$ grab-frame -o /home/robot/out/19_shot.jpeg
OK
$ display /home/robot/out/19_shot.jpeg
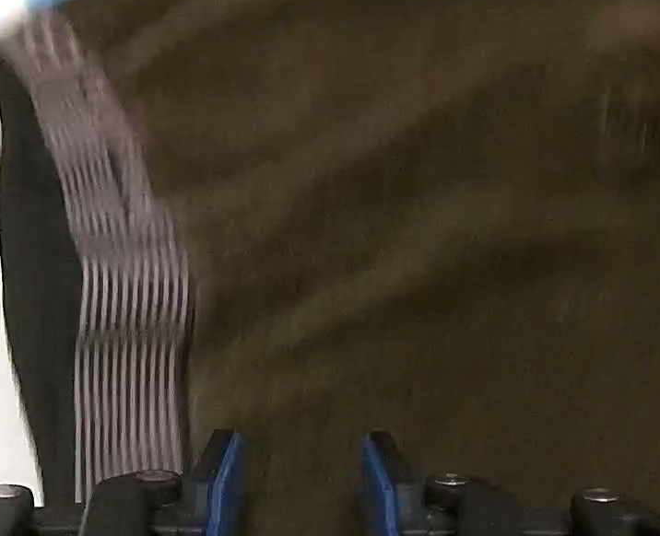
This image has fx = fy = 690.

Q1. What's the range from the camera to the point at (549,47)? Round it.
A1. Around 31 cm

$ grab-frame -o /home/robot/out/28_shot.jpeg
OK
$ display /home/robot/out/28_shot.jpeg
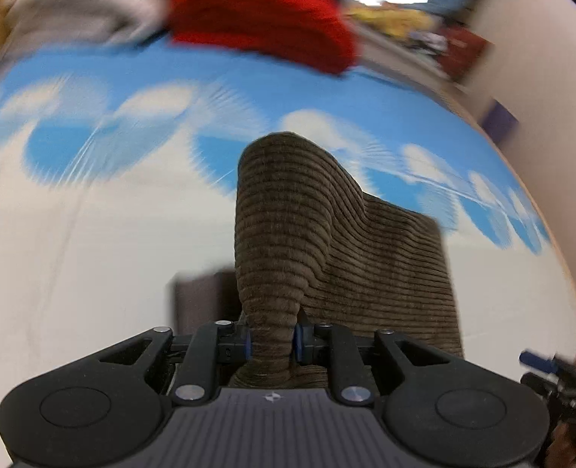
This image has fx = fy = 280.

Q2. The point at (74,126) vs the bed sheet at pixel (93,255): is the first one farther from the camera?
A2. Yes

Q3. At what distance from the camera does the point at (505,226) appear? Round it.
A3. Around 55 cm

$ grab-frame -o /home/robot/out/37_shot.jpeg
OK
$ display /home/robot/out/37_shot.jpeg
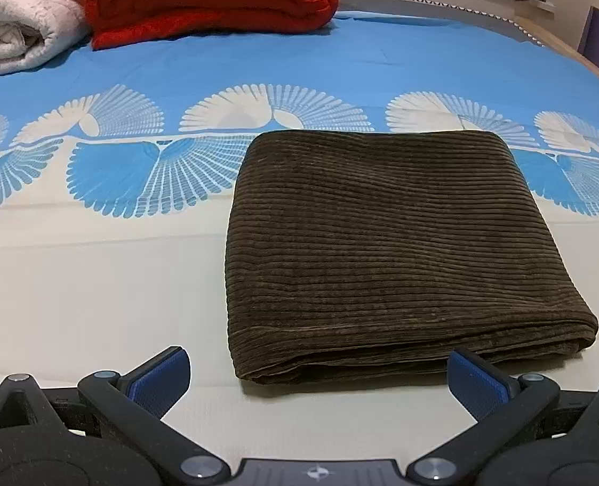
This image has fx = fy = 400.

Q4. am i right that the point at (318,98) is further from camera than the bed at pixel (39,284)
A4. Yes

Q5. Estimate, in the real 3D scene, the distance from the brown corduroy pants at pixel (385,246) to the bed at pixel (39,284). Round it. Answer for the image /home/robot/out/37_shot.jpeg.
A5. Around 15 cm

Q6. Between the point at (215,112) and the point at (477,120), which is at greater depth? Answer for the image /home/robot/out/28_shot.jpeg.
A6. The point at (477,120)

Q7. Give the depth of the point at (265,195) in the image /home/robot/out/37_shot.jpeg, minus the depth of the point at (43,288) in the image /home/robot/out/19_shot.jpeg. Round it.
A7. -7 cm

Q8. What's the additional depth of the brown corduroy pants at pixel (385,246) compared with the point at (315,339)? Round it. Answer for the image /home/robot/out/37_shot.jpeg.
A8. Around 3 cm

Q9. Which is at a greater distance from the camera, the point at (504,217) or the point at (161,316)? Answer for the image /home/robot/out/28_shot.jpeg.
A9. The point at (504,217)

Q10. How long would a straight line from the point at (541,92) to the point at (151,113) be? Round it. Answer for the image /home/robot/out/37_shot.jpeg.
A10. Around 36 cm

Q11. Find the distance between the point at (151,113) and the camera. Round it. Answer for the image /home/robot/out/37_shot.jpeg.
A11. Around 24 cm

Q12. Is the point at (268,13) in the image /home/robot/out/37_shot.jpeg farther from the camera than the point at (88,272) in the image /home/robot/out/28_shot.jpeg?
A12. Yes

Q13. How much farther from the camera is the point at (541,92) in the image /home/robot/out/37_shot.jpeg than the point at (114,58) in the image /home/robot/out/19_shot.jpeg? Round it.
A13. 6 cm

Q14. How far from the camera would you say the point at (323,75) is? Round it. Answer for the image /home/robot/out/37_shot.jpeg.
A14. Around 29 cm

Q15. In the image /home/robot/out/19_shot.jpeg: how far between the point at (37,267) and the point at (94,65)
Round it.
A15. Around 10 cm

